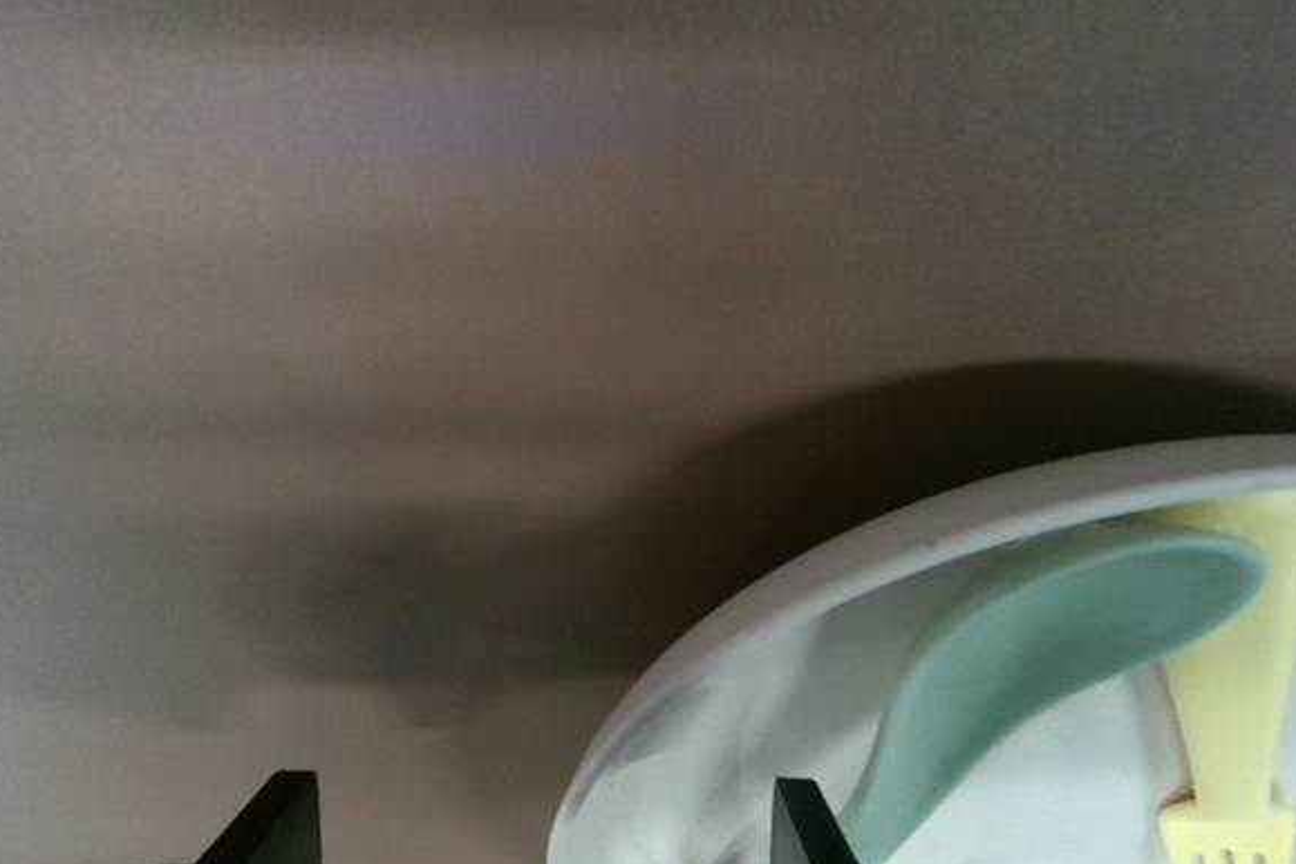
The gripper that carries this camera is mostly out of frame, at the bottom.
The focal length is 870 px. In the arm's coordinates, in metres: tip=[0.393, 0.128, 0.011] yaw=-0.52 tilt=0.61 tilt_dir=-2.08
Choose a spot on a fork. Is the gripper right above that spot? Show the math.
Fork: at (1232, 744)
Going straight down, the gripper lands at: (545, 834)
Gap right in the image ≈ 0.132 m
Gap up in the image ≈ 0.010 m
Image right, in the arm's axes = (cos(yaw), sin(yaw)) = (cos(-0.52), sin(-0.52)) = (0.868, -0.497)
Image up, in the arm's axes = (-sin(yaw), cos(yaw)) = (0.497, 0.868)
Move = gap right × image right + gap up × image up = 0.132 × (0.868, -0.497) + 0.010 × (0.497, 0.868) = (0.120, -0.057) m
Goal = tip + move = (0.393, 0.128) + (0.120, -0.057) = (0.513, 0.071) m
Length of the move = √(0.120² + (-0.057)²) = 0.133 m
Lined up (within 0.02 m)? 0.133 ≥ 0.02, so no
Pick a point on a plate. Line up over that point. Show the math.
Plate: at (818, 609)
Going straight down, the gripper lands at: (545, 834)
Gap right in the image ≈ 0.040 m
Gap up in the image ≈ 0.069 m
Image right, in the arm's axes = (cos(yaw), sin(yaw)) = (cos(-0.52), sin(-0.52)) = (0.868, -0.497)
Image up, in the arm's axes = (-sin(yaw), cos(yaw)) = (0.497, 0.868)
Move = gap right × image right + gap up × image up = 0.040 × (0.868, -0.497) + 0.069 × (0.497, 0.868) = (0.069, 0.040) m
Goal = tip + move = (0.393, 0.128) + (0.069, 0.040) = (0.462, 0.168) m
Length of the move = √(0.069² + 0.040²) = 0.080 m
Lined up before the move (within 0.02 m)? 0.080 ≥ 0.02, so no
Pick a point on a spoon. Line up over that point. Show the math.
Spoon: at (1041, 643)
Going straight down, the gripper lands at: (545, 834)
Gap right in the image ≈ 0.080 m
Gap up in the image ≈ 0.049 m
Image right, in the arm's axes = (cos(yaw), sin(yaw)) = (cos(-0.52), sin(-0.52)) = (0.868, -0.497)
Image up, in the arm's axes = (-sin(yaw), cos(yaw)) = (0.497, 0.868)
Move = gap right × image right + gap up × image up = 0.080 × (0.868, -0.497) + 0.049 × (0.497, 0.868) = (0.094, 0.003) m
Goal = tip + move = (0.393, 0.128) + (0.094, 0.003) = (0.487, 0.131) m
Length of the move = √(0.094² + 0.003²) = 0.094 m
Lined up before the move (within 0.02 m)? 0.094 ≥ 0.02, so no
